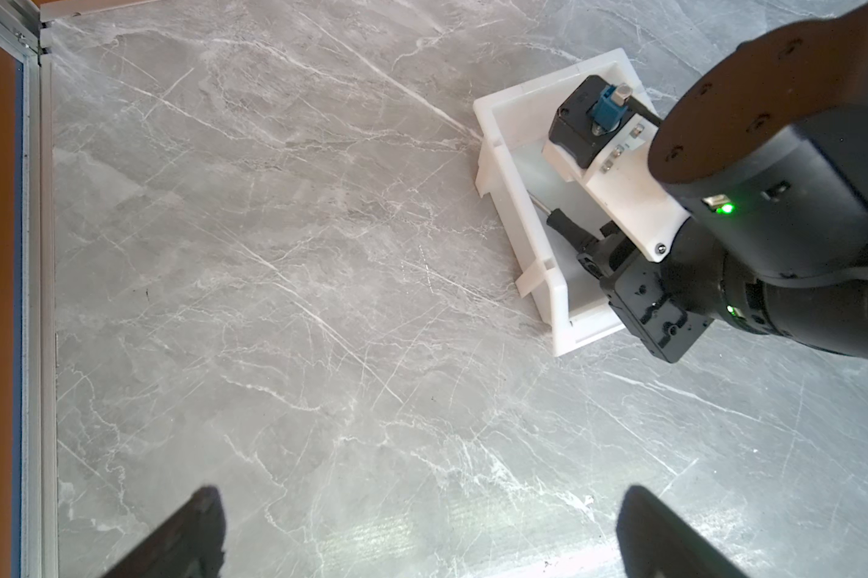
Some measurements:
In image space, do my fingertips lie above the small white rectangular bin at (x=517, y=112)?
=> No.
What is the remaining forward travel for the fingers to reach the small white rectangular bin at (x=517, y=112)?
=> 27.2 cm along the approach axis.
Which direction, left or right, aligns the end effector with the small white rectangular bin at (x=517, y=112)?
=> Easy: right.
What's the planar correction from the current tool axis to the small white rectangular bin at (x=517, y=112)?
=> Shift 7.5 cm right and 5.1 cm up.
